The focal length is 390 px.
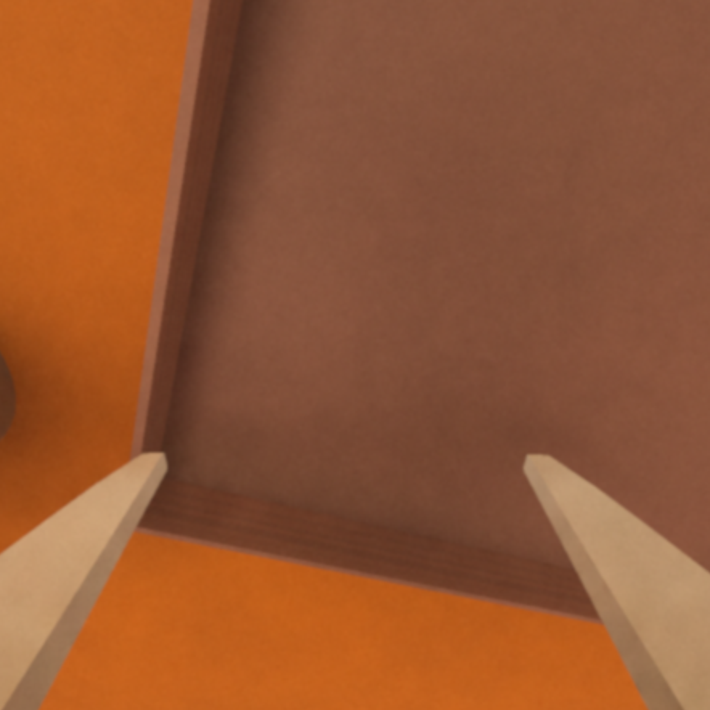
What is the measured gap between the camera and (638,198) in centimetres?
8.1

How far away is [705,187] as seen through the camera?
80mm

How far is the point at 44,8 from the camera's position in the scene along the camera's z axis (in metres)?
0.063

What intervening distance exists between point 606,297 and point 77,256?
4.93 inches

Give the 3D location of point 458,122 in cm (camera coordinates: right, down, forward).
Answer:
(2.0, -4.6, 7.2)

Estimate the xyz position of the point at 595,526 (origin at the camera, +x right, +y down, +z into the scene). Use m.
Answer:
(0.041, 0.029, 0.071)

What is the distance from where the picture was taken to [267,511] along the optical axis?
12.5 centimetres

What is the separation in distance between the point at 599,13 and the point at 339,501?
0.134 metres

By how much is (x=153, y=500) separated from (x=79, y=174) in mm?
88

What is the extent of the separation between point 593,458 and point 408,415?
6.0cm

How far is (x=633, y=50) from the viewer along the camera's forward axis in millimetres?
67

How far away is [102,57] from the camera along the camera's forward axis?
6.7 cm

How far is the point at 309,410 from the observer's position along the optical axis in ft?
0.357

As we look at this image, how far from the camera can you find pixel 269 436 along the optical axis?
0.113 metres

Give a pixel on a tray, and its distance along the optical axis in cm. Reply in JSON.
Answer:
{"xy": [484, 227], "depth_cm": 8.3}
